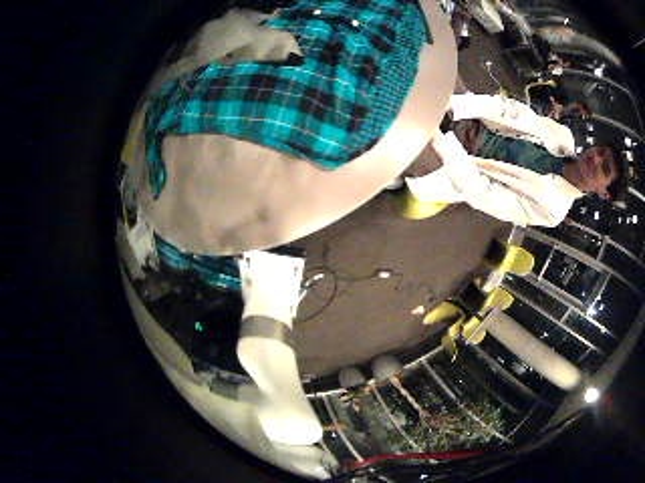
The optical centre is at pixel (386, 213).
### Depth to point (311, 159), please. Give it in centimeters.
Depth: 18.7cm.

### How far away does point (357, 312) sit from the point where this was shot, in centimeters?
137.9cm or so.

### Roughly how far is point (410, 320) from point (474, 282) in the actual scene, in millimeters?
1450mm or so.

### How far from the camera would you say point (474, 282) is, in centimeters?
Looks like 244.7cm.

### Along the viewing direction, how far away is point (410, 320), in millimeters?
About 1889mm.

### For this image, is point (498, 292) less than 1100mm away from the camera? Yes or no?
No

